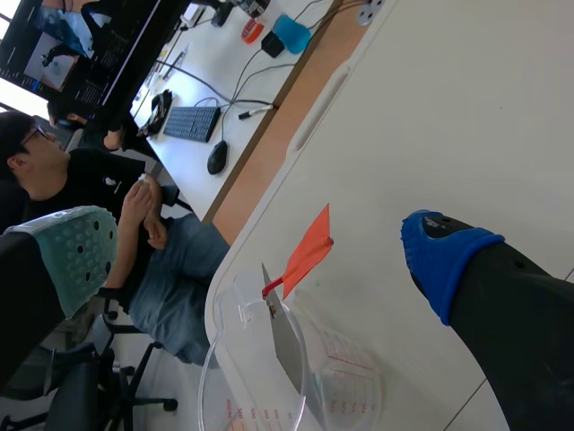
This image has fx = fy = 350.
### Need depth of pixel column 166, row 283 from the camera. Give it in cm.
The depth is 122.0 cm.

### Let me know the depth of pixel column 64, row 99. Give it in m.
I'd say 1.102 m.

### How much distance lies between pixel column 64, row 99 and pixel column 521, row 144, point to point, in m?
Around 1.278 m, point to point.

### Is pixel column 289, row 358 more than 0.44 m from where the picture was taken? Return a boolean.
false

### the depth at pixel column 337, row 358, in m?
Depth: 0.204 m.

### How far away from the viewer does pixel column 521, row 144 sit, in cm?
Maybe 22.4 cm.

